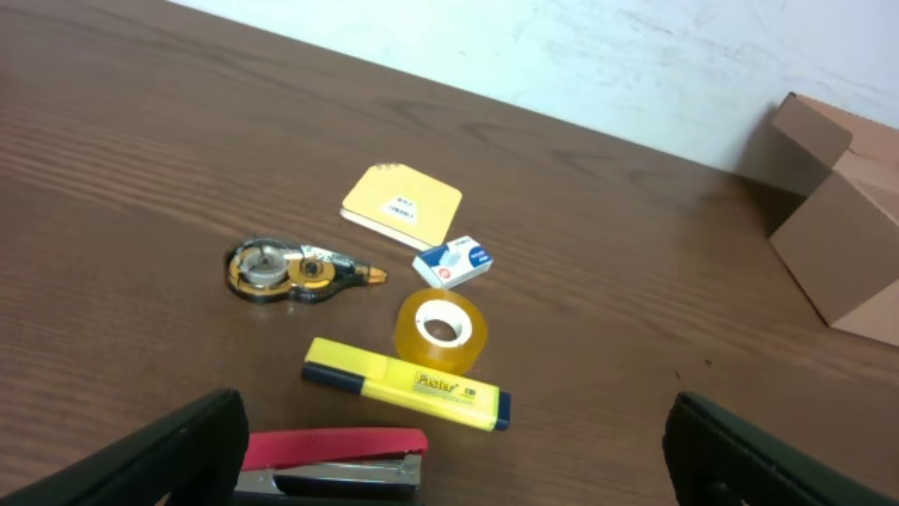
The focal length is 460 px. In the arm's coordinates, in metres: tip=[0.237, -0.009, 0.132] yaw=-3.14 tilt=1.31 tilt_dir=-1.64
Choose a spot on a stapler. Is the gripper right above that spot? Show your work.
Stapler: at (337, 461)
Going straight down, the gripper lands: below the image
Gap right in the image ≈ -0.015 m
Gap up in the image ≈ 0.043 m
Image right, in the arm's axes = (cos(yaw), sin(yaw)) = (cos(-3.14), sin(-3.14)) = (-1.000, -0.002)
Image up, in the arm's axes = (-sin(yaw), cos(yaw)) = (0.002, -1.000)
Move = gap right × image right + gap up × image up = -0.015 × (-1.000, -0.002) + 0.043 × (0.002, -1.000) = (0.015, -0.043) m
New position = tip + move = (0.237, -0.009) + (0.015, -0.043) = (0.252, -0.052) m
Length of the move = √(0.015² + (-0.043)²) = 0.046 m
Lined up (within 0.02 m)? 0.046 ≥ 0.02, so no
